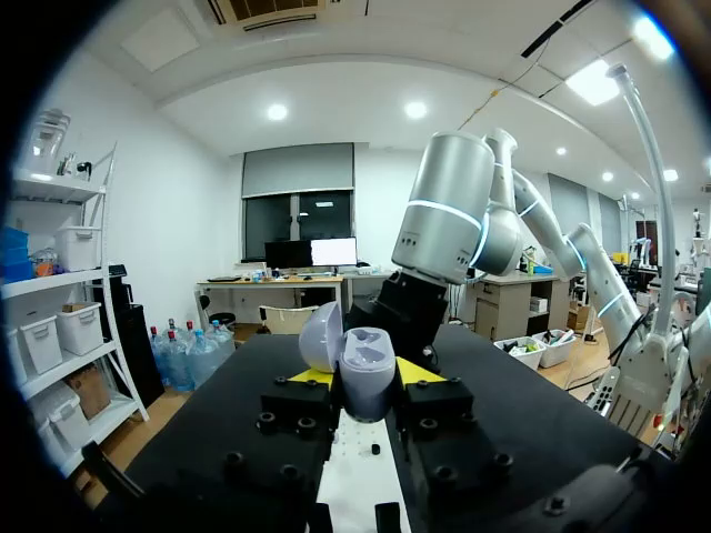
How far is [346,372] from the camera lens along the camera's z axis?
96 millimetres

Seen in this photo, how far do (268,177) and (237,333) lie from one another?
2.13 metres

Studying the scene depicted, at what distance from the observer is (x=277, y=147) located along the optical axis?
274.1 centimetres

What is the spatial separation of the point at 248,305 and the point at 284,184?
67.48 inches

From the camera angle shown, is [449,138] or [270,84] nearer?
[449,138]

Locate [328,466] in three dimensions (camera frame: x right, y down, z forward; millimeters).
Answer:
(-44, 227, 198)

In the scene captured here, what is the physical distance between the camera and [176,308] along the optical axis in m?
1.80

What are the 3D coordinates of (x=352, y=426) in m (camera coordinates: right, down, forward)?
(-0.019, 0.219, 0.277)

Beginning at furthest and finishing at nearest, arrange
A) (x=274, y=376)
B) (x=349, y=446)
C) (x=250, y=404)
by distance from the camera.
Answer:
(x=274, y=376)
(x=250, y=404)
(x=349, y=446)

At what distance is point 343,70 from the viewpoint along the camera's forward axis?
1377 millimetres

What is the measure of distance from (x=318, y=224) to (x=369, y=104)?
165.7cm

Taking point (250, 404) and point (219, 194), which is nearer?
point (250, 404)

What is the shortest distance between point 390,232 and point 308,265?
43.79 inches

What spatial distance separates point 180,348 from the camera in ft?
4.05

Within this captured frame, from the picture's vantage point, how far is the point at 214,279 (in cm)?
236.9

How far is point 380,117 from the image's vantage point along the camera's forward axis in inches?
86.08

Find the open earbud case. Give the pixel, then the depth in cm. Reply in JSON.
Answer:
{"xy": [366, 364], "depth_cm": 9.7}

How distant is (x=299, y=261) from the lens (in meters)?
2.64
